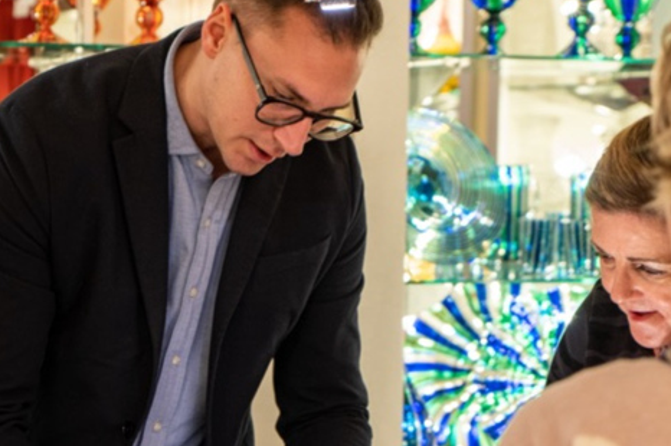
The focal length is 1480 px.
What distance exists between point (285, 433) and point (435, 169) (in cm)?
91

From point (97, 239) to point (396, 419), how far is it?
969 mm

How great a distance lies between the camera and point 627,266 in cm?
197

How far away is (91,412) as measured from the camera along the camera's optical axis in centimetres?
189

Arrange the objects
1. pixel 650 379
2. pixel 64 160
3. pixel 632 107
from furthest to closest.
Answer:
1. pixel 632 107
2. pixel 64 160
3. pixel 650 379

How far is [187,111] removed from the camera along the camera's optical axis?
6.34 feet

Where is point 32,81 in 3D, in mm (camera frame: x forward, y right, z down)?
(1914, -391, -183)

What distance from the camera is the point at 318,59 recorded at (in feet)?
5.85

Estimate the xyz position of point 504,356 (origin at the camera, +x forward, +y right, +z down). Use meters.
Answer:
(3.02, 0.35, 0.27)

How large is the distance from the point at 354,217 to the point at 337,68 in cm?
34

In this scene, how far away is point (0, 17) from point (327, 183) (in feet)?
3.89

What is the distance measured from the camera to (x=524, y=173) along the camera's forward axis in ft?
9.77

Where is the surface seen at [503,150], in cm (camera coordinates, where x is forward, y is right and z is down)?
(357, 41, -18)

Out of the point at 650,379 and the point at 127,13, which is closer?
the point at 650,379

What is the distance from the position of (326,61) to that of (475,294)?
1.28 metres

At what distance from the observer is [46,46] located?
8.80ft

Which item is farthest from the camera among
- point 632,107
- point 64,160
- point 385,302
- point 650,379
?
point 632,107

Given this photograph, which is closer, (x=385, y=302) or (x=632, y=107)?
(x=385, y=302)

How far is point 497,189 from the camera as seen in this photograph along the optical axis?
2.96 metres

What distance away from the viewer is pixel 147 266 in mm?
1864

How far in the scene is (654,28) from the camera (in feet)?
11.0

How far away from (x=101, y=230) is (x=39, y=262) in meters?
0.09

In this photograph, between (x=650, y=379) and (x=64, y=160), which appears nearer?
(x=650, y=379)
